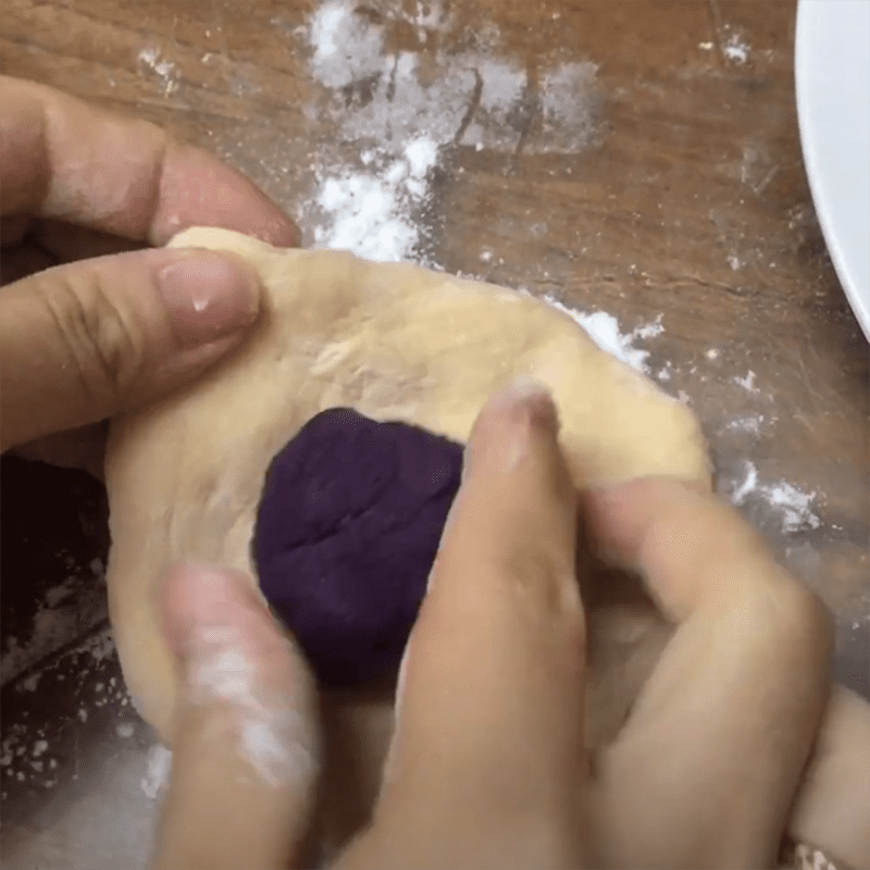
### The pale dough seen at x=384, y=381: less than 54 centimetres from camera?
yes

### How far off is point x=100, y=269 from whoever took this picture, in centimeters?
about 22.0 centimetres

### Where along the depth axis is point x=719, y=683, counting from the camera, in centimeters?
about 19.9 centimetres

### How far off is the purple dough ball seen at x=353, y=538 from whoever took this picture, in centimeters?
about 22.1 centimetres

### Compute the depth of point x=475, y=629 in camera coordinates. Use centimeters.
about 19.2 centimetres

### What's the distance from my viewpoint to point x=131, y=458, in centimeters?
about 22.9 centimetres

